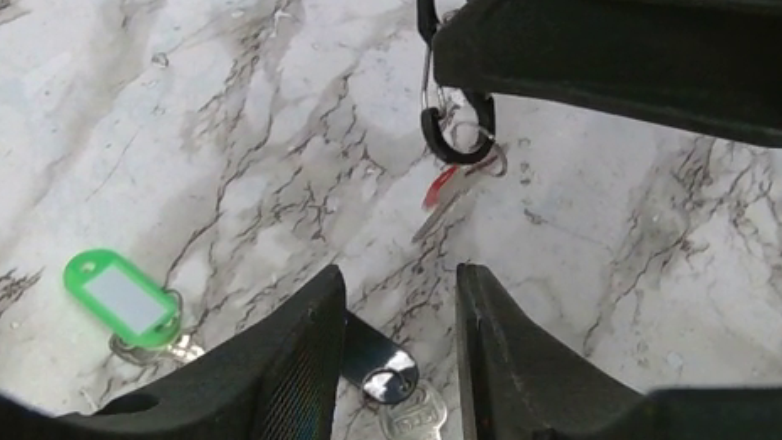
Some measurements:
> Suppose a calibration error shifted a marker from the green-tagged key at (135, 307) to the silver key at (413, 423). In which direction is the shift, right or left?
right
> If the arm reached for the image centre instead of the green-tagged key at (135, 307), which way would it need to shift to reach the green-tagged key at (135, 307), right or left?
left
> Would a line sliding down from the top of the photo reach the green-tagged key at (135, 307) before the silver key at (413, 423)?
yes
